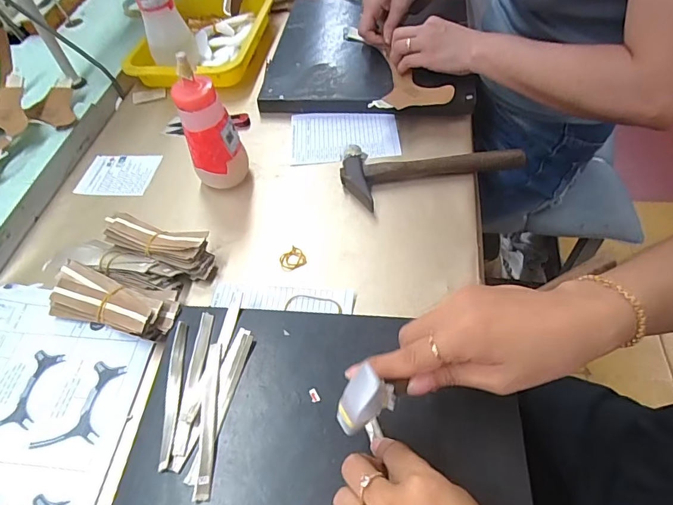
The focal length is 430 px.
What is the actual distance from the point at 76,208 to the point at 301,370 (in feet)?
1.23

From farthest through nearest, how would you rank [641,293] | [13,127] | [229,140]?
[13,127]
[229,140]
[641,293]

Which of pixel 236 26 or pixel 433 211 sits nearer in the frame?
pixel 433 211

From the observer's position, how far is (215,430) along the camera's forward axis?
0.35 m

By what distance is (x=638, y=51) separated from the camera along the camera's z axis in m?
0.41

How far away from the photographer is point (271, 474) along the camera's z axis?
0.33m

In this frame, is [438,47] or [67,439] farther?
[438,47]

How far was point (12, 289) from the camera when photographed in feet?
1.51

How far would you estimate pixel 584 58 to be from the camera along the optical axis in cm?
45.3

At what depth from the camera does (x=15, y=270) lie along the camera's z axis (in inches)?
19.11

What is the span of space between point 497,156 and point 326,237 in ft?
0.73

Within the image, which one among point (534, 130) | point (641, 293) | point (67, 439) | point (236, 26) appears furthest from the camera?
point (236, 26)

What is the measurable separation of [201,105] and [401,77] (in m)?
0.28

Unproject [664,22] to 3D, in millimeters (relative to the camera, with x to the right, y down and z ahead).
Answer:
(292, -205, 387)

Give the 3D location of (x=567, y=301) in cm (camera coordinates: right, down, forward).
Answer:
(14.8, 3.1, 27.8)

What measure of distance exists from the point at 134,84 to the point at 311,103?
293 mm

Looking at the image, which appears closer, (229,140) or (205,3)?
(229,140)

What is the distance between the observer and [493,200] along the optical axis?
68.1 centimetres

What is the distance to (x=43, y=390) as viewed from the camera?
40.0 centimetres

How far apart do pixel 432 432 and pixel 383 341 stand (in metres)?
0.08

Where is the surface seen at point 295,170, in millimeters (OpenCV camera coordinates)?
(-53, -105, 554)

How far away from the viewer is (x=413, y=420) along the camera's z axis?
0.34 meters

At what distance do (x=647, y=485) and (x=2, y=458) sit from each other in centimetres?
53.3
